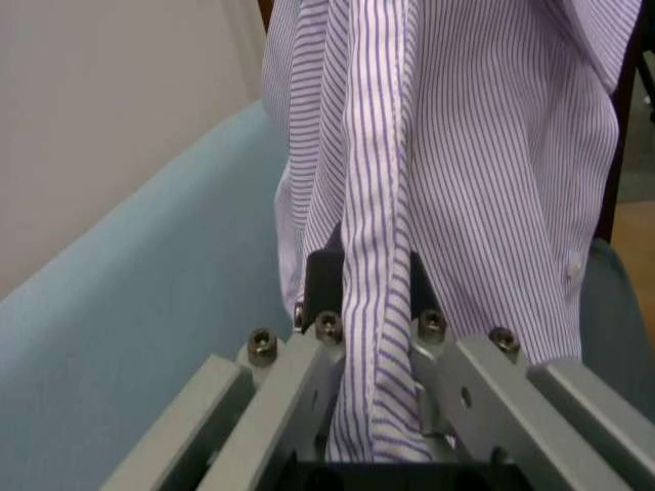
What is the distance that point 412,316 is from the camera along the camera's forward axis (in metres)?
0.104

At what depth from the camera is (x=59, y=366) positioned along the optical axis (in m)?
0.392

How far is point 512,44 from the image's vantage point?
0.156 meters

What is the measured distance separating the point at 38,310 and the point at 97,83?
32.0cm

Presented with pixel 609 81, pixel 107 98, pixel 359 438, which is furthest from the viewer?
pixel 107 98

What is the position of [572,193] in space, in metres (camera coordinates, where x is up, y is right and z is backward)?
(0.021, 0.129, -0.170)

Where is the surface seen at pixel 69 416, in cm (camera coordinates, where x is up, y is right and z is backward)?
(-15.3, -30.8, -39.5)

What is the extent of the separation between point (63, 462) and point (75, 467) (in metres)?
0.015

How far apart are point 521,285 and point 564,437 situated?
0.108 metres

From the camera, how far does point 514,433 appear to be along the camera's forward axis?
6.6 cm

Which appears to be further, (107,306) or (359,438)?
(107,306)

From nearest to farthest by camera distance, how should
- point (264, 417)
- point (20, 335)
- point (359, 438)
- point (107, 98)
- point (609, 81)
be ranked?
point (264, 417) → point (359, 438) → point (609, 81) → point (20, 335) → point (107, 98)

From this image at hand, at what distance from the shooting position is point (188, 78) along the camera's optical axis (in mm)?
712

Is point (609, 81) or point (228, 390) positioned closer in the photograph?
point (228, 390)

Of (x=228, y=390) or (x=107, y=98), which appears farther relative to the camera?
(x=107, y=98)

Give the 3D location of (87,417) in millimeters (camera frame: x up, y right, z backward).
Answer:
(-160, -298, -411)

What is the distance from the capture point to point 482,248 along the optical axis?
0.152 meters

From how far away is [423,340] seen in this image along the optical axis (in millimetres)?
98

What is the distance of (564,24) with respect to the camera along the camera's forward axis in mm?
156

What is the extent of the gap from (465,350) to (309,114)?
112mm

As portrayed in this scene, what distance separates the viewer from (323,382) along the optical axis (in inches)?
3.43

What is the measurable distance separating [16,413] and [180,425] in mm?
439

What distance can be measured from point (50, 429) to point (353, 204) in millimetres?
459
